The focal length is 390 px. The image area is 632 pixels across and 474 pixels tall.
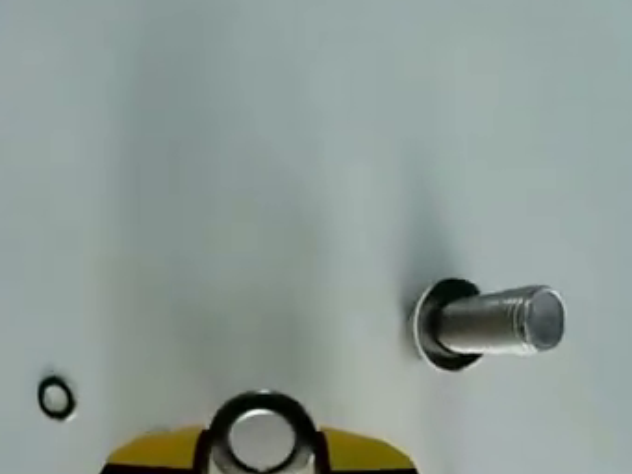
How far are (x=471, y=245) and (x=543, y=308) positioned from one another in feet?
0.248

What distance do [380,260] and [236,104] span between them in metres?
0.090

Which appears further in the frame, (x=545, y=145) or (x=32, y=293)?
(x=545, y=145)

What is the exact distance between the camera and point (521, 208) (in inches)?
6.84

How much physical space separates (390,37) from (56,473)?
0.851 feet

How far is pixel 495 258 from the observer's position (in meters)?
0.165

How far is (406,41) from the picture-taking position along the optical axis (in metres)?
0.187

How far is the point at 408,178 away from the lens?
167 mm

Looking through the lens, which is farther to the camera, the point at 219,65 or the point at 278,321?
the point at 219,65

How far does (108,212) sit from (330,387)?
11.3 centimetres

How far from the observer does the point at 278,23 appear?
178 mm

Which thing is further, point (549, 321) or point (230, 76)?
point (230, 76)

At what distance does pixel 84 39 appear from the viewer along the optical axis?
162 mm

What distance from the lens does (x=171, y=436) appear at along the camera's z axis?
0.088 meters

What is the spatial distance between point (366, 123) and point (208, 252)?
89 mm

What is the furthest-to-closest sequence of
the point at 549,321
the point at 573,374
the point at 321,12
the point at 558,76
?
the point at 558,76 > the point at 321,12 > the point at 573,374 > the point at 549,321

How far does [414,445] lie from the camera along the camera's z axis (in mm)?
141

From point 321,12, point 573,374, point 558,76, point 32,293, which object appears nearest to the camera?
point 32,293

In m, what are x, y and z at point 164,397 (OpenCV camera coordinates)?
(-0.056, 0.061, 0.131)

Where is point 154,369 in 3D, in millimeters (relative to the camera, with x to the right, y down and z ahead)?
(-60, 50, 133)

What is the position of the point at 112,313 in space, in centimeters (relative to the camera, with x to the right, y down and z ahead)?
(-7.8, 3.0, 13.5)

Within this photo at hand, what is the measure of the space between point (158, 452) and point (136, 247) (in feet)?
0.286

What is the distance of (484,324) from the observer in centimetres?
10.7
